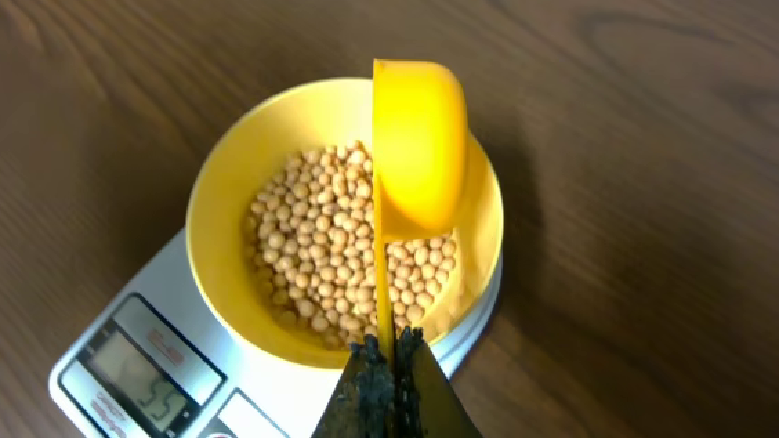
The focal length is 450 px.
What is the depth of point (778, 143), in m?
0.271
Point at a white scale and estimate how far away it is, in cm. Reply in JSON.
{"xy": [184, 402], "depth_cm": 20.4}
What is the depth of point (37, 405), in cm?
22.4
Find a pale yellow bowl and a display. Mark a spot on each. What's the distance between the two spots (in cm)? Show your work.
Pale yellow bowl: at (314, 116), depth ≈ 19.9 cm
Display: at (120, 362), depth ≈ 21.2 cm
Offset across the image ≈ 14.8 cm
Depth offset = 21.2 - 19.9 = 1.3 cm
Total distance = √(offset across the image² + depth offset²) = √(14.8² + 1.3²) = 14.9 cm
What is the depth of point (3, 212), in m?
0.266
